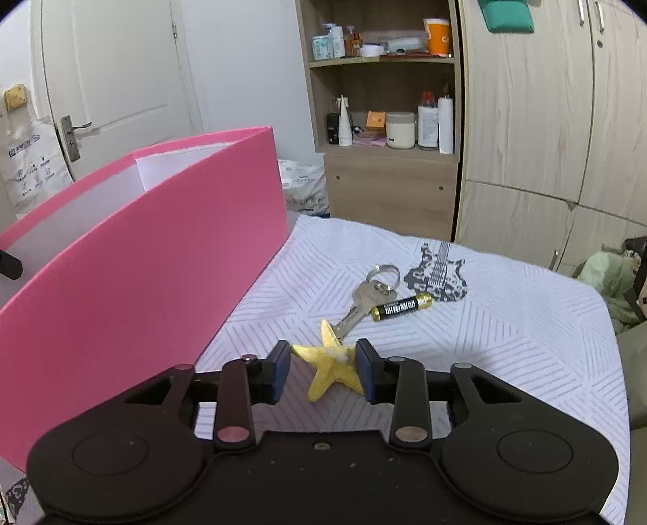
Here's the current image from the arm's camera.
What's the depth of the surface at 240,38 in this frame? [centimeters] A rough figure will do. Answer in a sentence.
The estimated depth of the surface at 240,38 from the camera is 105 centimeters.

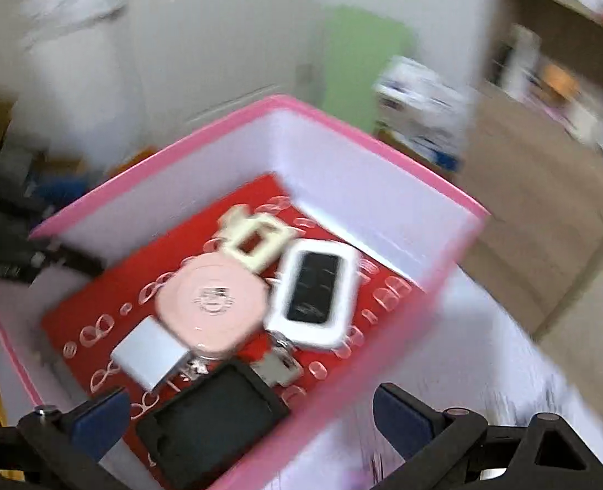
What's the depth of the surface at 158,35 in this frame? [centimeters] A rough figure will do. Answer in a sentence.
The estimated depth of the surface at 158,35 from the camera is 114 centimeters.

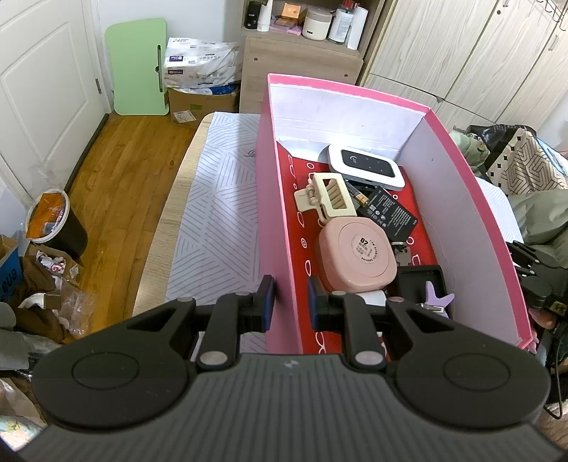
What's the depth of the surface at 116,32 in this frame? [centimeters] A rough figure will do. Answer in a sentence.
The estimated depth of the surface at 116,32 from the camera is 88 centimeters.

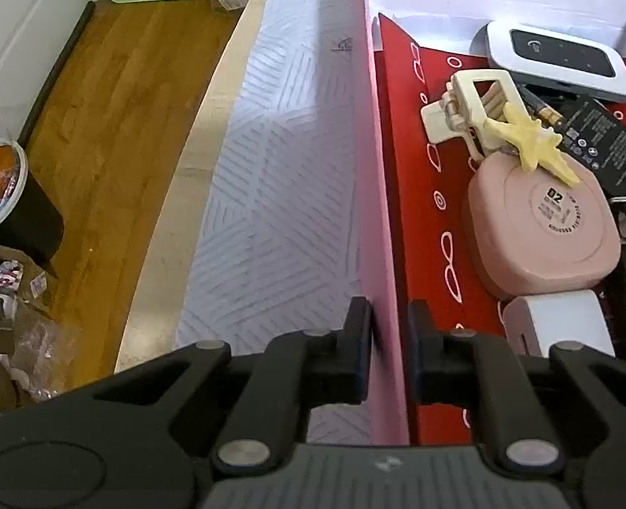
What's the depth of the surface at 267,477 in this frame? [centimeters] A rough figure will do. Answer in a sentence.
The estimated depth of the surface at 267,477 from the camera is 6 centimeters.

